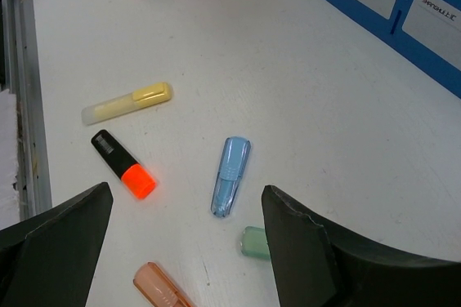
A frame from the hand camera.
### how much further does the gripper need to advance to be level with the orange highlighter at pixel x=118, y=158
I need it in centimeters.
15

### What's the distance between the gripper's fingertips and the blue highlighter at pixel x=236, y=149 in centimeters?
19

### How far does the orange highlighter at pixel x=118, y=158 sit to either side of the jaws in centimeters? Use signs: + is right.
-9

